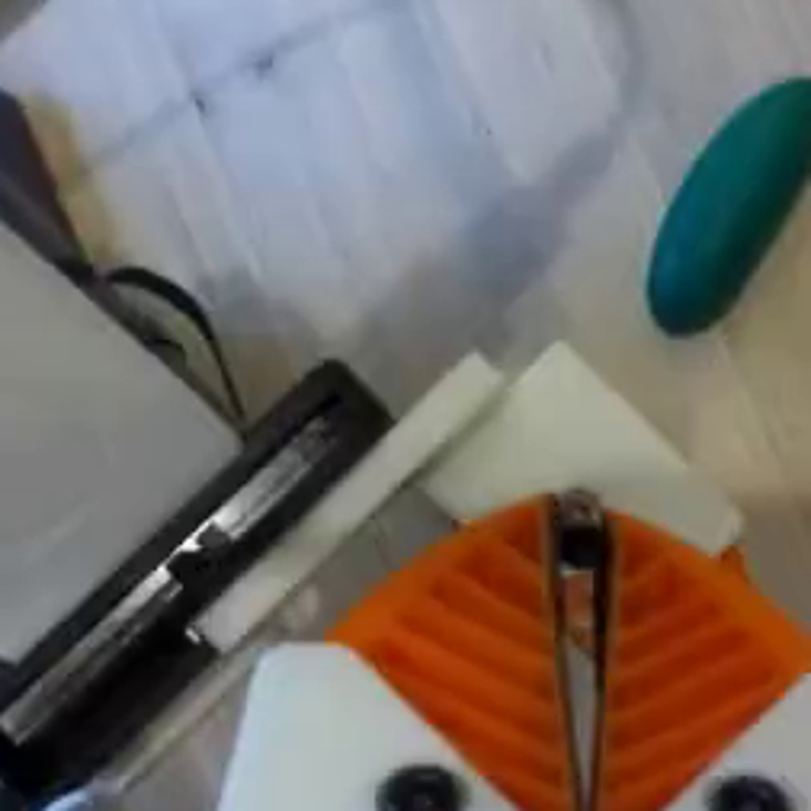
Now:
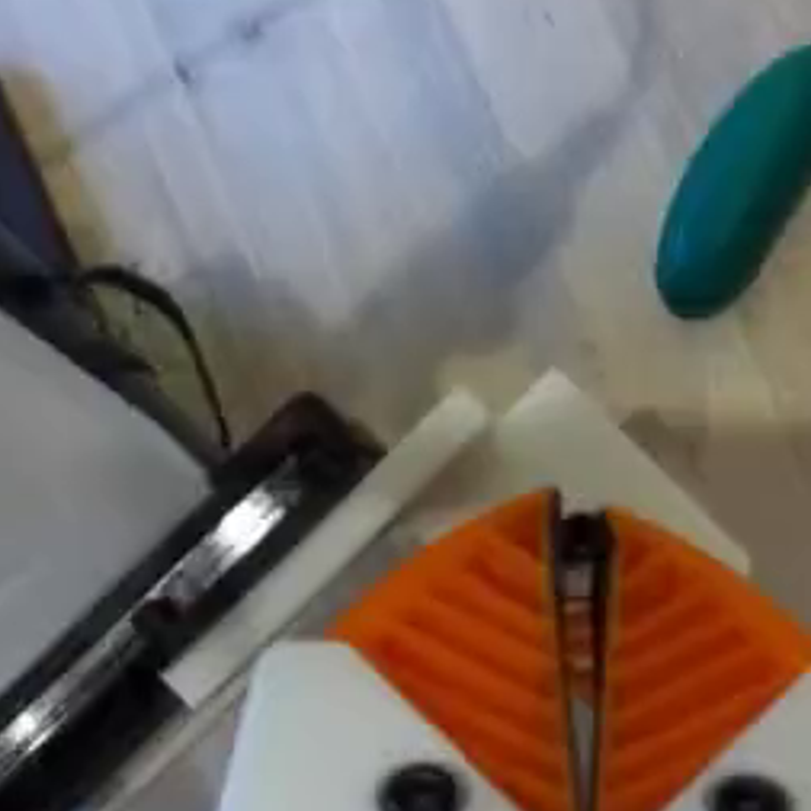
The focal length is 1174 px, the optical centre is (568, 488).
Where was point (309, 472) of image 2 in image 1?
[331, 432]
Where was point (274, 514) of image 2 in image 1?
[299, 470]
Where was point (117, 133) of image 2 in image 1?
[133, 156]
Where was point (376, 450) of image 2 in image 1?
[389, 417]
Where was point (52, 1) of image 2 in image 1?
[74, 31]
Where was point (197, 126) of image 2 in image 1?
[209, 150]
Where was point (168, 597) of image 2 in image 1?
[200, 549]
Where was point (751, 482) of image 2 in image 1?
[736, 489]
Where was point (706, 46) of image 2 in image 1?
[694, 79]
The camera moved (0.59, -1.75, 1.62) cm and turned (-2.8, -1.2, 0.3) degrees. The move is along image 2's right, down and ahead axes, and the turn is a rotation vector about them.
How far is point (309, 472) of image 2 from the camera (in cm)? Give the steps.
In image 1: (331, 432)
Lens distortion: small
With the camera's turn undone = (331, 432) rotated by (2.8, 1.2, -0.3) degrees = (355, 376)
Shift in y = 376 - 472 = -96 px
Pixels from centre = 376 - 488 = -112 px
Depth = (focal length * move down - pixels from centre * move ahead) / shift = (1174 * (-1.75) - (-112) * 1.62) / (-96) = (-2054.5 - (-181.44)) / (-96) = -1873.06 / (-96) = 19.5 cm
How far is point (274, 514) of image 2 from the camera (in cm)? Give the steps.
In image 1: (299, 470)
Lens distortion: small
With the camera's turn undone = (299, 470) rotated by (2.8, 1.2, -0.3) degrees = (324, 414)
Shift in y = 414 - 514 = -100 px
Pixels from centre = 414 - 488 = -74 px
Depth = (focal length * move down - pixels from centre * move ahead) / shift = (1174 * (-1.75) - (-74) * 1.62) / (-100) = (-2054.5 - (-119.88)) / (-100) = -1934.62 / (-100) = 19.3 cm
